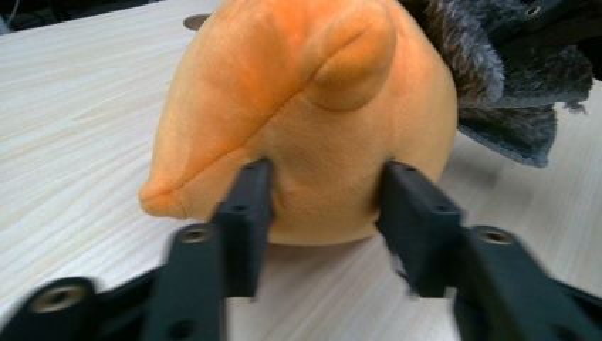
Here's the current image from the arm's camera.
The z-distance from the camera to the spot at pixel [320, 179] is 9.7 cm.
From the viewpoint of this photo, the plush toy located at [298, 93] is 10.8 cm away.
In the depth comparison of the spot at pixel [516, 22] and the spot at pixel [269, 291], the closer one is the spot at pixel [516, 22].
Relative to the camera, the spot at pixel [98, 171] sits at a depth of 18.9 cm.
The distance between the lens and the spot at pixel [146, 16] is 34.8 cm.
